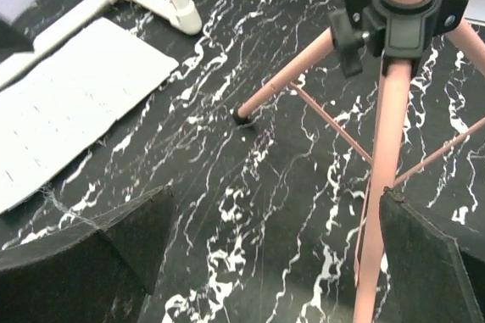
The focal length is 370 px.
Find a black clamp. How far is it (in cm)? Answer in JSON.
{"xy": [393, 27], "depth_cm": 17.6}
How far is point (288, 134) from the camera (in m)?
0.470
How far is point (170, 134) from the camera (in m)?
0.496
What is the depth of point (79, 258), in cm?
8.4
